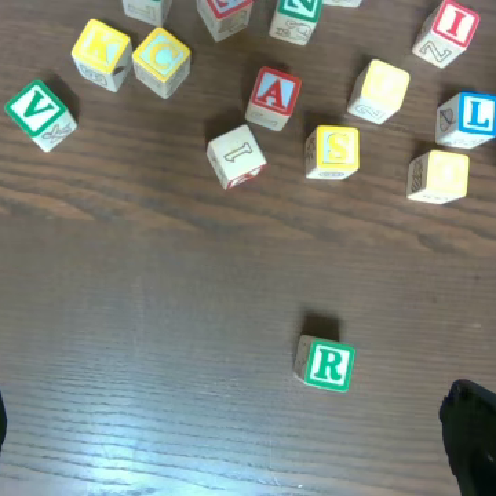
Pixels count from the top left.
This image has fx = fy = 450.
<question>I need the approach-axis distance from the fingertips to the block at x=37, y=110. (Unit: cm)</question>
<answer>It's 23.0 centimetres.</answer>
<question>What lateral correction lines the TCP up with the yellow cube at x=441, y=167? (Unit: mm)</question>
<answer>About 155 millimetres to the right, I think.</answer>
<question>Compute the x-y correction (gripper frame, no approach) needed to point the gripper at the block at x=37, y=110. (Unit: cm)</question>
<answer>Move the gripper 11.9 centimetres to the left and 2.5 centimetres up.</answer>
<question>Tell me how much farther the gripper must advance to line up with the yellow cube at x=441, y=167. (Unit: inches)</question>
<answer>Still 9.2 inches.</answer>
